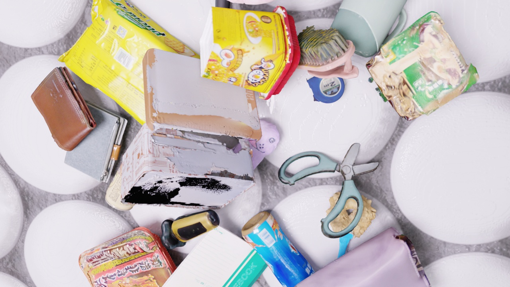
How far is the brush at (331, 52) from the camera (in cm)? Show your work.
Opposite edges: (297, 67), (357, 68)
True span across the line of sight ≈ 8.9 cm
Span in the image = sqrt((357 - 297)^2 + (68 - 67)^2) = 60 px
Focal length ≈ 370 px
Distance from the camera = focal length * true span / span in the image = 370 * 8.9 / 60 = 54.9 cm
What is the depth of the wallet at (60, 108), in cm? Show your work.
Opposite edges: (46, 76), (81, 141)
True span across the line of sight ≈ 12.8 cm
Span in the image = sqrt((81 - 46)^2 + (141 - 76)^2) = 74 px
Distance from the camera = focal length * true span / span in the image = 370 * 12.8 / 74 = 64.0 cm
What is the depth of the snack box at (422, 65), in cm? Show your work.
Opposite edges: (380, 95), (454, 44)
True span across the line of sight ≈ 13.4 cm
Span in the image = sqrt((454 - 380)^2 + (95 - 44)^2) = 90 px
Distance from the camera = focal length * true span / span in the image = 370 * 13.4 / 90 = 55.1 cm
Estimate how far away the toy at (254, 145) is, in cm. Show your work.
Opposite edges: (266, 120), (235, 152)
True span across the line of sight ≈ 7.7 cm
Span in the image = sqrt((266 - 235)^2 + (152 - 120)^2) = 45 px
Distance from the camera = focal length * true span / span in the image = 370 * 7.7 / 45 = 63.3 cm
